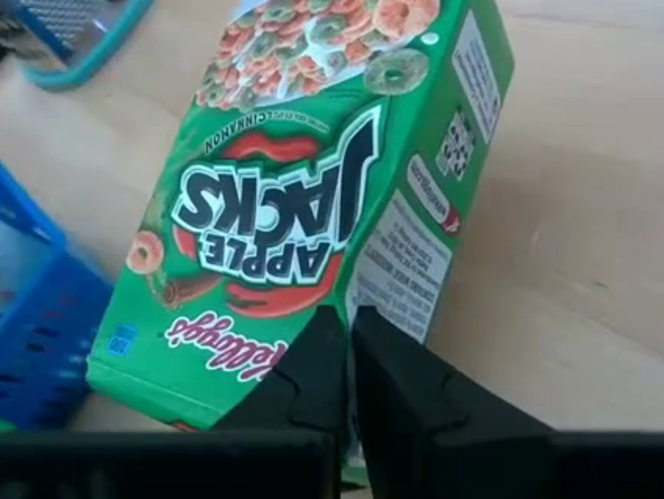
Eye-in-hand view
Does point (105,285) or the green cereal box at pixel (322,191) sit farther from the camera? Use a full sentence. -> As for point (105,285) and the green cereal box at pixel (322,191), the farther away is point (105,285).
Determine whether the basket at pixel (25,337) or point (33,172) is closer to the camera. Use a full sentence. -> Of the basket at pixel (25,337) and point (33,172), nearest the camera position is the basket at pixel (25,337).
Could you estimate how far point (347,100) is from the camera? Use a full sentence. -> The distance from the camera to point (347,100) comes out to 4.7 in.
